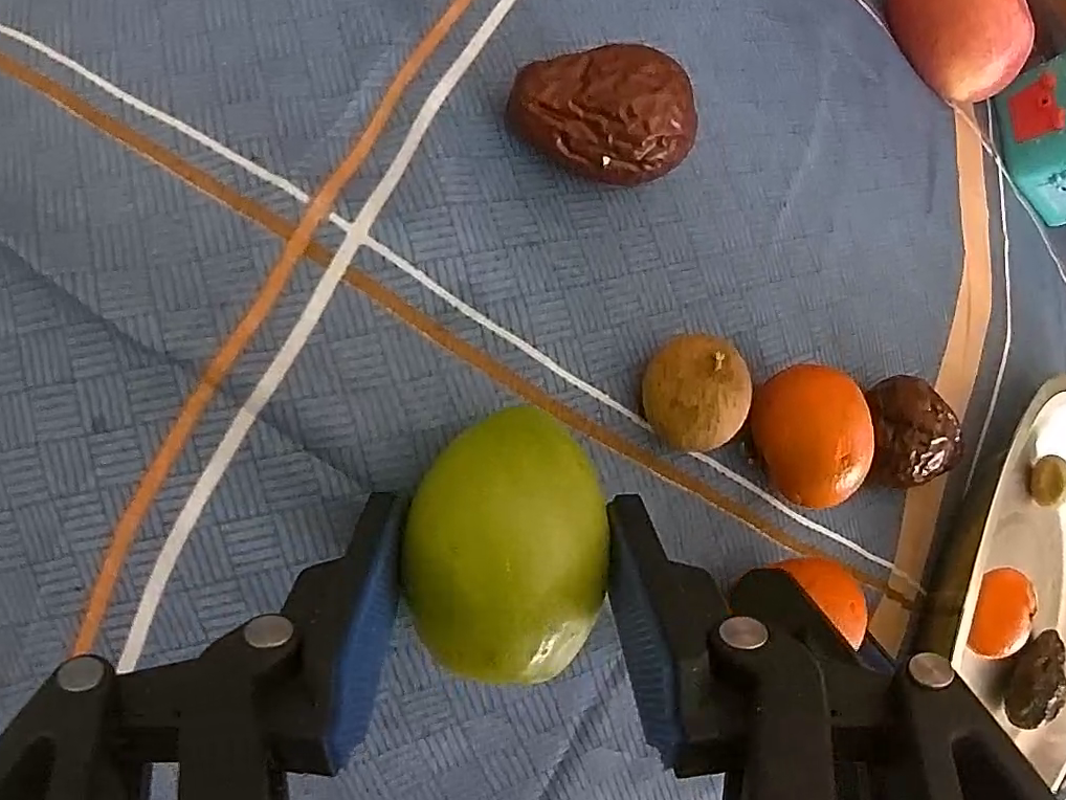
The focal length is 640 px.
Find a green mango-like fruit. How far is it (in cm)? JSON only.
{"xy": [504, 540], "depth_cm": 10.1}
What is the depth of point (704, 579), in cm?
9.2
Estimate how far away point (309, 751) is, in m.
0.063
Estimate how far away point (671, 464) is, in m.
0.149
